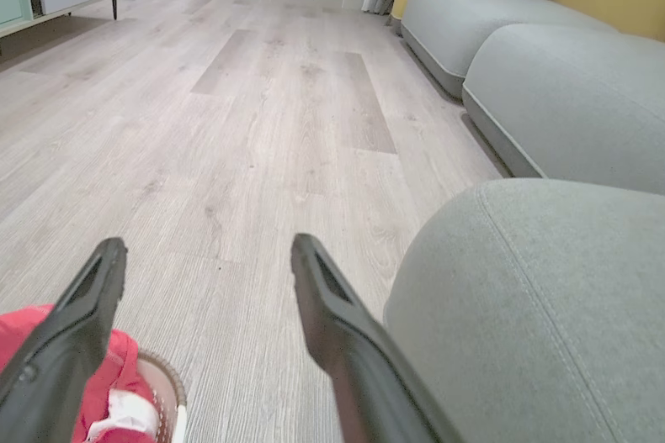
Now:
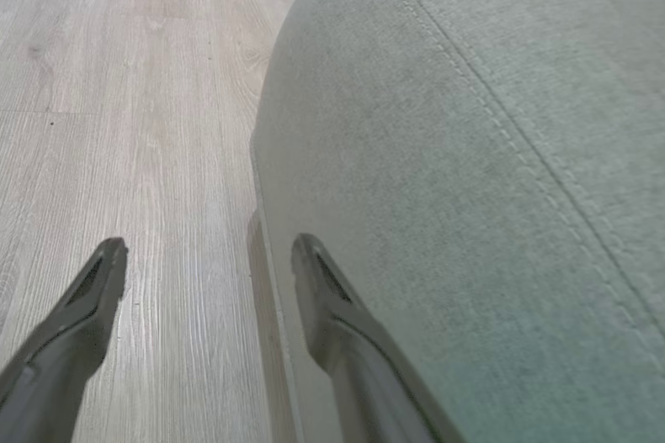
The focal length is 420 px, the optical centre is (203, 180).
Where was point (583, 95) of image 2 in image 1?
[607, 338]
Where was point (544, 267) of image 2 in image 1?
[576, 431]
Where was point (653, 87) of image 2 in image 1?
[650, 340]
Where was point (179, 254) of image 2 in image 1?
[316, 399]
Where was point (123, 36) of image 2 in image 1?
[274, 206]
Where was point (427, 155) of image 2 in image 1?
[517, 357]
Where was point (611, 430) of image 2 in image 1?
out of view
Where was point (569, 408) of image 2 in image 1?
out of view
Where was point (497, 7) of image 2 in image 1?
[564, 271]
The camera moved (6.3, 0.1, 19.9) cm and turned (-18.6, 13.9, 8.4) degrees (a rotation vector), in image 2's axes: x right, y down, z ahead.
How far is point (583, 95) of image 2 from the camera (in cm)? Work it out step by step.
Same point in image 1: (607, 338)
Lens distortion: too large to triangulate
Estimated depth ≈ 15.9 cm
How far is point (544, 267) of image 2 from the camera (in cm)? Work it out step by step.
Same point in image 1: (576, 431)
Lens distortion: too large to triangulate
Estimated depth ≈ 13.9 cm
